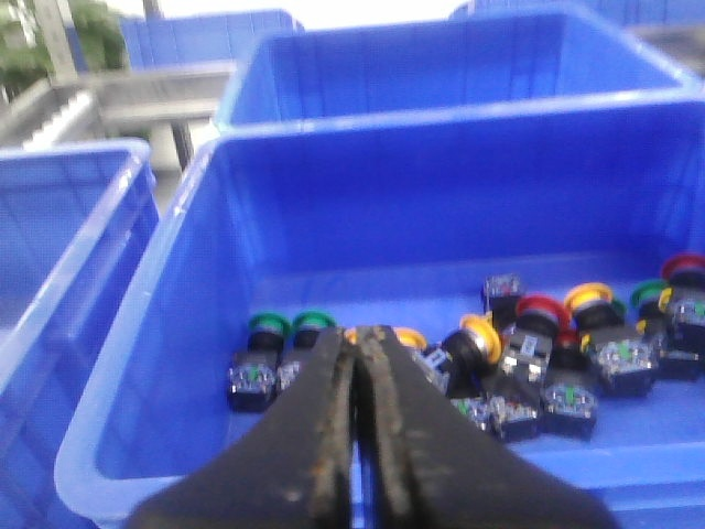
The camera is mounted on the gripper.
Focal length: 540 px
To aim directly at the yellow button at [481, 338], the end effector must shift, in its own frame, down.
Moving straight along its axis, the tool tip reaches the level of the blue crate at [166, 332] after 174 millimeters.
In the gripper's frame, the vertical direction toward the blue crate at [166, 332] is down.
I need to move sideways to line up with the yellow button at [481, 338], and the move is 95 millimeters right.
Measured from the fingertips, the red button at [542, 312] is 316 millimeters away.
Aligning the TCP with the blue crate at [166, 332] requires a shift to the left.
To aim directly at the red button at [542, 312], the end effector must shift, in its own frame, down.
